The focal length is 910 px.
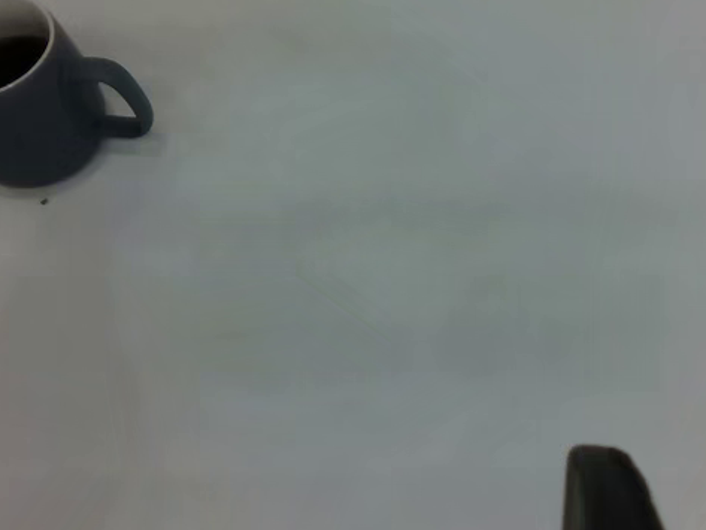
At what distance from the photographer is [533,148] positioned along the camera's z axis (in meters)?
0.571

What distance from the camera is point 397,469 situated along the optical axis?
47.3cm

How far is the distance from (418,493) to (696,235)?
228mm

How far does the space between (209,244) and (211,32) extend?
17.1cm

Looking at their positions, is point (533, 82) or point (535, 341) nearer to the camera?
point (535, 341)

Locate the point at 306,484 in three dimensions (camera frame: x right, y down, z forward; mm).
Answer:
(-24, 114, 472)

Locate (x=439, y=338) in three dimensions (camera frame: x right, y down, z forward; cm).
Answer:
(4.9, 4.1, 50.9)

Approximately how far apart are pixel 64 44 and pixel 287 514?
0.293m

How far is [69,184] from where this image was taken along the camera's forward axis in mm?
572

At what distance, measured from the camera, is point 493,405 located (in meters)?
0.488

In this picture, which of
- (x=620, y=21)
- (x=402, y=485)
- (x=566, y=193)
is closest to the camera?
(x=402, y=485)

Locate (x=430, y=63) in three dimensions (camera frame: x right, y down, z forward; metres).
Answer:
(0.052, -0.136, 0.609)

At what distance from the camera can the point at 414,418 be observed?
19.16 inches

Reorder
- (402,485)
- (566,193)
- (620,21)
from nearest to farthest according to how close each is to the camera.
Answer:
(402,485)
(566,193)
(620,21)

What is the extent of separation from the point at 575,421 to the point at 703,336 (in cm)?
9.1

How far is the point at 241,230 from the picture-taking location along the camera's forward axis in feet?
1.806

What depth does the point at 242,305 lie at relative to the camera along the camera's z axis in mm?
525

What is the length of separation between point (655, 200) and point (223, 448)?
29.4cm

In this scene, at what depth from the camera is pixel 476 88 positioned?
59.6 centimetres

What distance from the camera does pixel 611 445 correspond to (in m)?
0.475

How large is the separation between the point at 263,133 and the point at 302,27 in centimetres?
9.4

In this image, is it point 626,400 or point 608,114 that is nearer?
point 626,400

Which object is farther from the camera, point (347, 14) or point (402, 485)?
point (347, 14)
